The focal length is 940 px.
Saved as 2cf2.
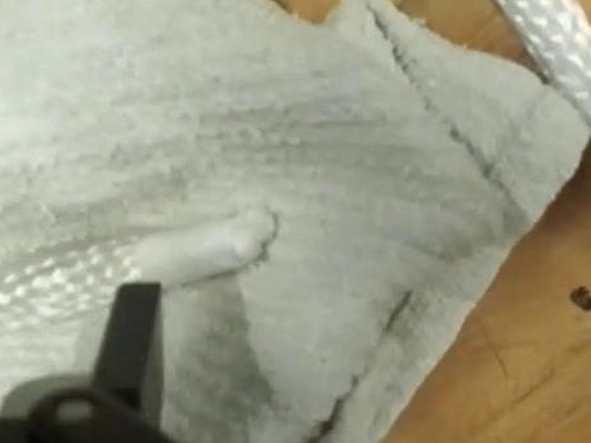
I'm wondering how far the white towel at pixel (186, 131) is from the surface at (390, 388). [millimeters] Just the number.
70
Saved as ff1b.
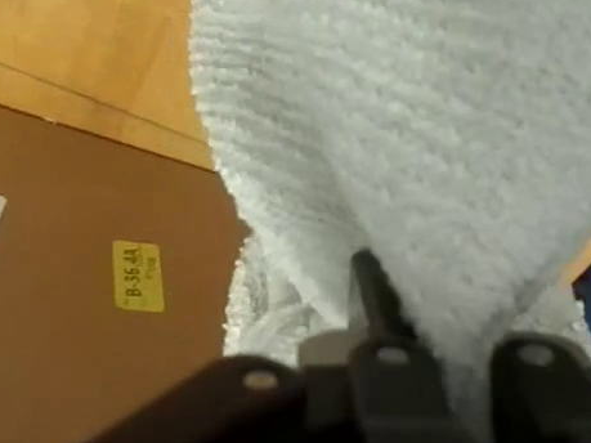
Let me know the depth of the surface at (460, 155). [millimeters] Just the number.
148
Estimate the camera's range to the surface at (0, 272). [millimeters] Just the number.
470
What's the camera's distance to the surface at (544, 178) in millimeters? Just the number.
146
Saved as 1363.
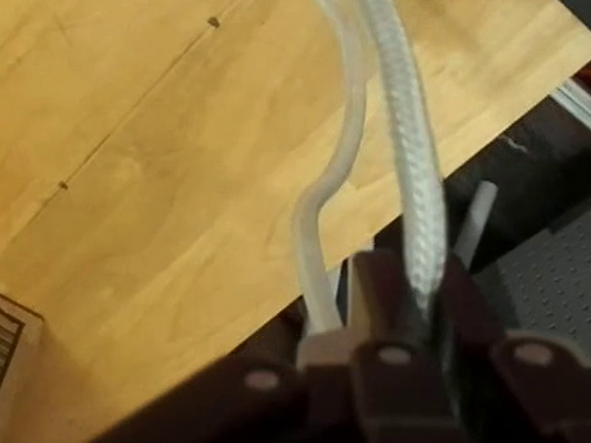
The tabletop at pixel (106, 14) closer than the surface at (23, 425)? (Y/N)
Y
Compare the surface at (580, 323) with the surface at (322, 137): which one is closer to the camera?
surface at (322, 137)
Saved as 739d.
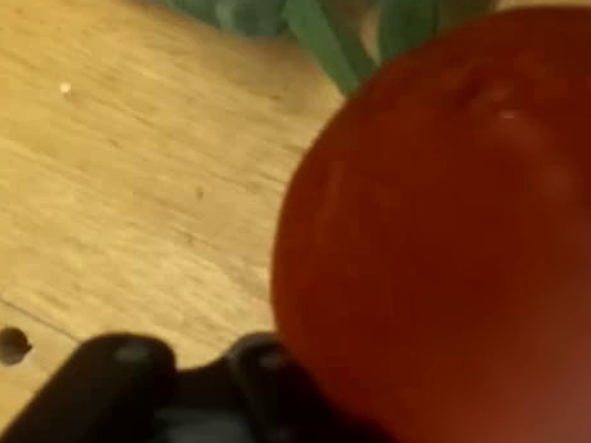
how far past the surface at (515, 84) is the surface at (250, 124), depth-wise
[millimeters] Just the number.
105
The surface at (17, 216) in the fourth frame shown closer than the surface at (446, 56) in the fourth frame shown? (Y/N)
N
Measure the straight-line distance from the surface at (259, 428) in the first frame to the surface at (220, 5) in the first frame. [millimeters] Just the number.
85
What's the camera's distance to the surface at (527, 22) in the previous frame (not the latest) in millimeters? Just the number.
457
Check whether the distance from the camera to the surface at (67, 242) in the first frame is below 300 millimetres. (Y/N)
Y
